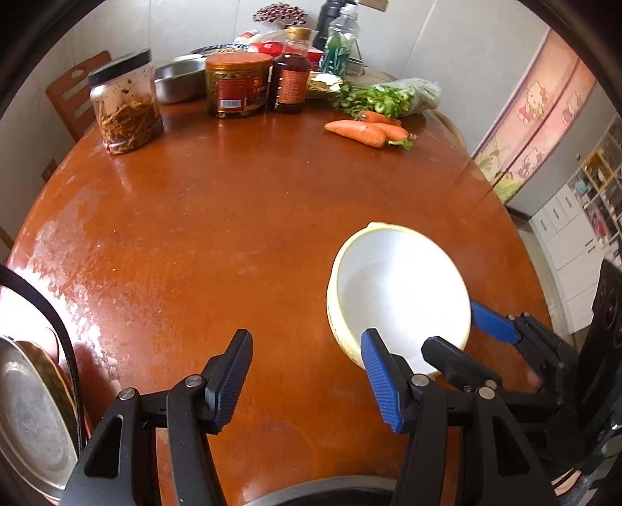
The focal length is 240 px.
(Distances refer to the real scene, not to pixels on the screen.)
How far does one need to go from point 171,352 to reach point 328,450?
0.13 meters

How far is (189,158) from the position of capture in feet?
0.78

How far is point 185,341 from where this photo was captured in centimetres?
15.0

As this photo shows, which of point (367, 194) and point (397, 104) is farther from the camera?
point (397, 104)

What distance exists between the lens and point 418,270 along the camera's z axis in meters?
0.18

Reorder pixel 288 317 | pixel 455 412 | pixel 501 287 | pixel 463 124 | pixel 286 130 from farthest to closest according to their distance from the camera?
pixel 463 124 → pixel 286 130 → pixel 501 287 → pixel 288 317 → pixel 455 412

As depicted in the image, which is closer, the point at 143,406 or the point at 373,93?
the point at 143,406

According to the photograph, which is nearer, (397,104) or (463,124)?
(397,104)

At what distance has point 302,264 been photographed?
198 millimetres

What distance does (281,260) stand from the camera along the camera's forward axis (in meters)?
0.20

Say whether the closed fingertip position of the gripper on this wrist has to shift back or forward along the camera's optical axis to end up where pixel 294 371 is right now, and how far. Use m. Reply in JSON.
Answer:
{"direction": "forward", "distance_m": 0.026}

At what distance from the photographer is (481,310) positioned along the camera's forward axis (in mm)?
147

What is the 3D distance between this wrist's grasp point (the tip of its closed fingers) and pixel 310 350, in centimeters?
4.2

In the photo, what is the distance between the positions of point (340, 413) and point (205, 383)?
0.360ft

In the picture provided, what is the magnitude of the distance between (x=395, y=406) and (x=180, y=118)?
1.407 ft

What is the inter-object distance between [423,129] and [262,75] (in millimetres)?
370

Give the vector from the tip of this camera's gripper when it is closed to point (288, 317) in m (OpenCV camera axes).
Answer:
(-0.015, -0.001, 0.044)

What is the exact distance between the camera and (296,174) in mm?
251

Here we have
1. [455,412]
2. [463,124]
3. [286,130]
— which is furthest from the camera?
[463,124]

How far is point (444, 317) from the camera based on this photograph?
16.3cm

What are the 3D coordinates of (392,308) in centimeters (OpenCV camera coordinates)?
(6.3, 2.8, 17.0)

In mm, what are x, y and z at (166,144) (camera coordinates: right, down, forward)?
(-192, -172, 246)

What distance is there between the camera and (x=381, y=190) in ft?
0.88

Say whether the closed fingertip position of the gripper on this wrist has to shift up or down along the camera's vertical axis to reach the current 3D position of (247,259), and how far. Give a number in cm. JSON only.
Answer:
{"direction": "up", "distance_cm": 4.5}

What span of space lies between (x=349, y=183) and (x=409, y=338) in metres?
0.18

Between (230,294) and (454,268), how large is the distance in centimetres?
17.8

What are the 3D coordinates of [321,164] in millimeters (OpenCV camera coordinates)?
(15, -129, 268)
